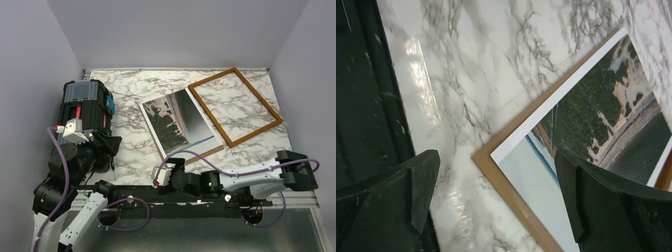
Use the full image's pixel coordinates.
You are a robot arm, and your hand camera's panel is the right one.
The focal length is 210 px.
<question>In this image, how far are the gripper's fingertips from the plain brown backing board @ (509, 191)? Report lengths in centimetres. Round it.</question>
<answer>13 centimetres from the fingertips.</answer>
